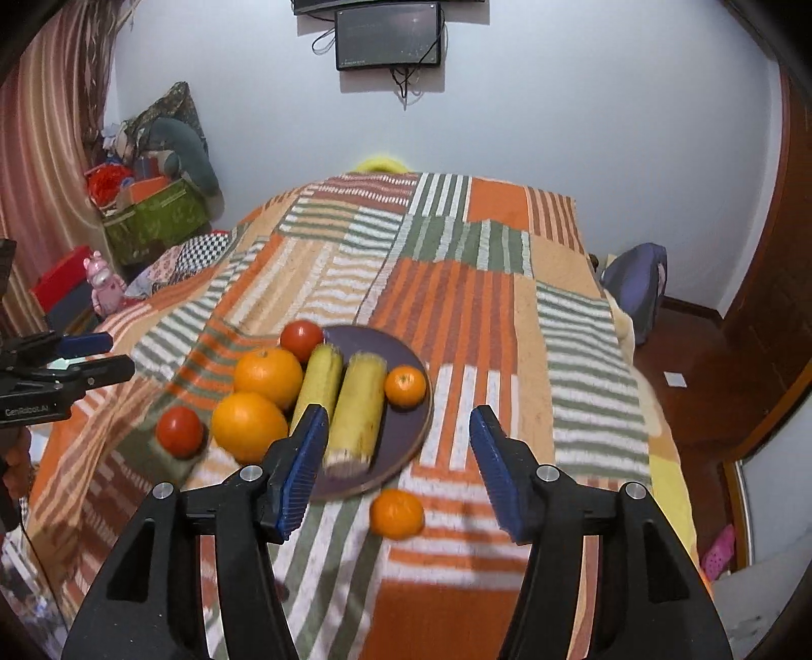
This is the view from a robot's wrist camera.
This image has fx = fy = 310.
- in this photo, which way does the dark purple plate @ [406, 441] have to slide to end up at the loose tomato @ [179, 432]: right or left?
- left
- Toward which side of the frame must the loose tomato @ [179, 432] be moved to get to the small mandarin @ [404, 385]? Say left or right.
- right
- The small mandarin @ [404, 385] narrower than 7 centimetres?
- yep
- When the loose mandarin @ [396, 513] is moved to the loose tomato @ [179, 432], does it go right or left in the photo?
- left
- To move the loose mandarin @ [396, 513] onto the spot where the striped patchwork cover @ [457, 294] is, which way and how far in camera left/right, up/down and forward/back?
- 7.7 centimetres to the right, 16.9 centimetres up, 21.5 centimetres forward
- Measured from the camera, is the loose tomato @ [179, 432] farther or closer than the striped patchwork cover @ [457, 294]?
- closer
